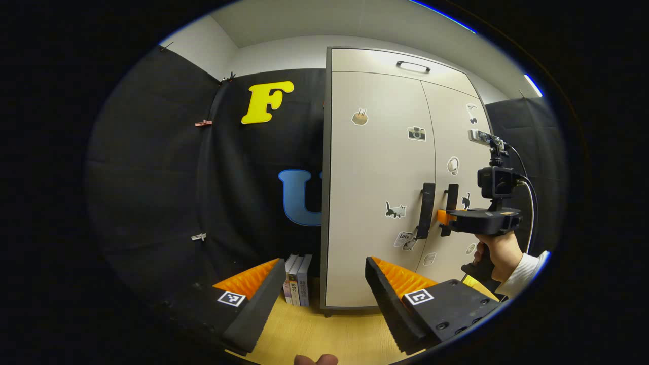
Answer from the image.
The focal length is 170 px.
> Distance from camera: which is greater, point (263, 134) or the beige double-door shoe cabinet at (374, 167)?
point (263, 134)
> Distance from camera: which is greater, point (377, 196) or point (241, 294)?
point (377, 196)
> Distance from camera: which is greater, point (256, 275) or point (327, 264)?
point (327, 264)
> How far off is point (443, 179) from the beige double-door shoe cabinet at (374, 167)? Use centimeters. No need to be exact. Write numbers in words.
nineteen centimetres
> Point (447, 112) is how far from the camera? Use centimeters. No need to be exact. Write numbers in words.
thirty-one centimetres
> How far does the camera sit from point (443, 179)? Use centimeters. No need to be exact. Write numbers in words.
thirty-two centimetres
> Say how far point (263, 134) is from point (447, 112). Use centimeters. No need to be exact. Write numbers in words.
eighty centimetres
